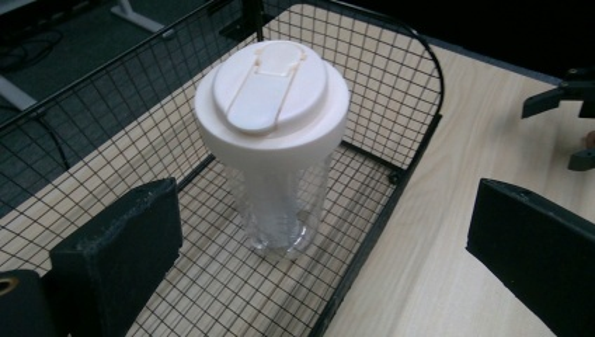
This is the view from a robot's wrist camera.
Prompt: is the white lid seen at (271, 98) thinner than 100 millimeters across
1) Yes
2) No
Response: 1

